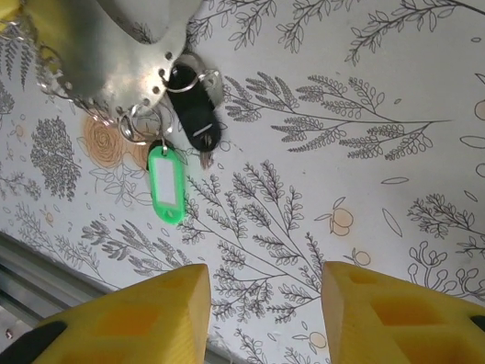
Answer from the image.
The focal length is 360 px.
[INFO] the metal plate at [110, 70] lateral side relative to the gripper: Left
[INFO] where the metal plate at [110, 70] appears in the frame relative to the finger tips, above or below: Above
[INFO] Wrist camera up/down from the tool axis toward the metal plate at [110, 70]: Up
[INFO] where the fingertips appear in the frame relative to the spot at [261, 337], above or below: Above
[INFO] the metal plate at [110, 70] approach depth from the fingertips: 0.137 m
